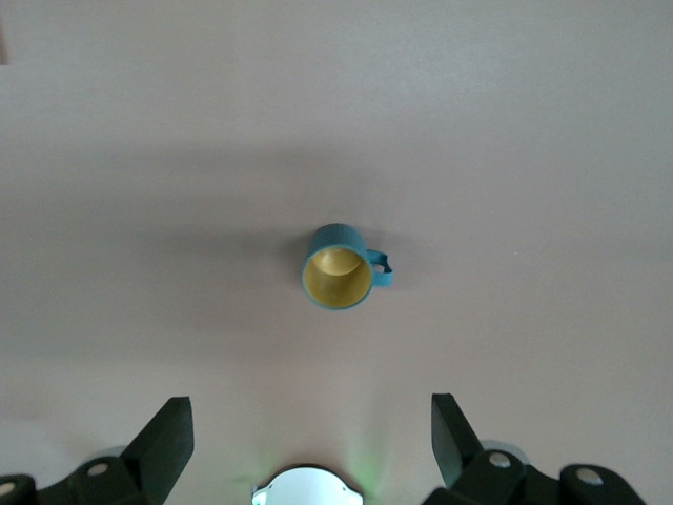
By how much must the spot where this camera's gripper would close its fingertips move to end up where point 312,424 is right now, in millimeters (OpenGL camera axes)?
(-32, -214, -489)

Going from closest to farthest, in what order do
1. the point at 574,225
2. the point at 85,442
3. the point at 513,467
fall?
the point at 513,467, the point at 574,225, the point at 85,442

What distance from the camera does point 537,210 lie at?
0.528m

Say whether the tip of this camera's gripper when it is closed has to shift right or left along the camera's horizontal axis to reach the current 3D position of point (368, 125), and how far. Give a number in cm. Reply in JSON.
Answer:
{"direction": "right", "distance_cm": 4.7}

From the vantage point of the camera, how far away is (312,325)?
0.592 metres

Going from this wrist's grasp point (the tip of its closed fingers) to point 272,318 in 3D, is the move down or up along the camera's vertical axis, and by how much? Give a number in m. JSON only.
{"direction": "down", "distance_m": 0.033}

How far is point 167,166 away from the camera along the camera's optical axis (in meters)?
0.517

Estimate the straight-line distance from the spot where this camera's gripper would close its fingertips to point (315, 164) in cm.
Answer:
39.0

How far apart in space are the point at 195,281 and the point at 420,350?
34.1 centimetres

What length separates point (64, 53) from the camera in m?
0.474

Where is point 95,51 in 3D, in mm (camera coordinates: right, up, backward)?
(-286, 238, -473)

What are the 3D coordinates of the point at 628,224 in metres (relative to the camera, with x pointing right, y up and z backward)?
(0.381, 0.039, -0.532)

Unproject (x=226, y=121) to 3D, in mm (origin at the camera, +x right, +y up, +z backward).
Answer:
(-138, 163, -498)

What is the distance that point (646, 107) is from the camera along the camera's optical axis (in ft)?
1.586

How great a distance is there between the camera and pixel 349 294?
1.677 feet

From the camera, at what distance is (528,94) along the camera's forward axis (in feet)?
1.576

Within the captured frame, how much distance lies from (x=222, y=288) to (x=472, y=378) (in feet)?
1.299

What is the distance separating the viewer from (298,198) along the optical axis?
0.529 m

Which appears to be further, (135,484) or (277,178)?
(277,178)

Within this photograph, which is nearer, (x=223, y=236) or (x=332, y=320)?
(x=223, y=236)

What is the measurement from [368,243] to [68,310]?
44.7 centimetres

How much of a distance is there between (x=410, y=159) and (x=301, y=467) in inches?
20.89

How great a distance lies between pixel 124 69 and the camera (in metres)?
0.479

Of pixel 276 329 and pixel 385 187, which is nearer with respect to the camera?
pixel 385 187

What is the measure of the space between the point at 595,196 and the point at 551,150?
0.288 feet

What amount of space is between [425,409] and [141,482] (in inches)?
23.14

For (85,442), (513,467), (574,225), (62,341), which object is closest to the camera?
(513,467)
